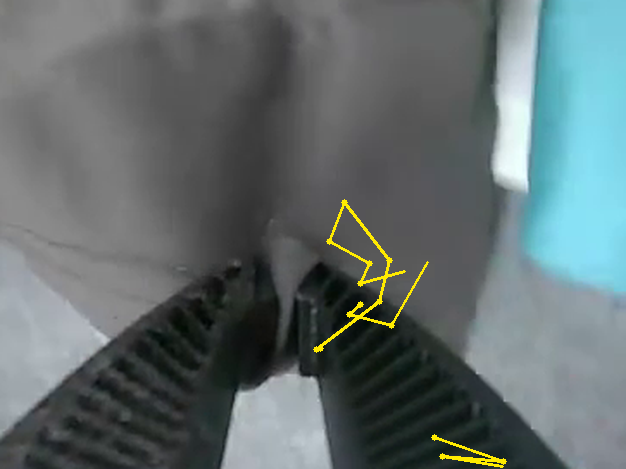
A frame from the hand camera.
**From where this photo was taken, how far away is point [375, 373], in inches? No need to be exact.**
4 in

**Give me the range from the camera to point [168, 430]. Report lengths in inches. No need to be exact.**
4 in

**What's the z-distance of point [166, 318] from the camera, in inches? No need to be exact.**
4 in

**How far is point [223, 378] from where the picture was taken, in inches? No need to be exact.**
4 in

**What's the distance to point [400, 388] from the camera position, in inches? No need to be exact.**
4 in

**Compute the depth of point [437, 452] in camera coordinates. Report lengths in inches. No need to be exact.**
4 in

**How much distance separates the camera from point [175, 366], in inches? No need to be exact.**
4 in

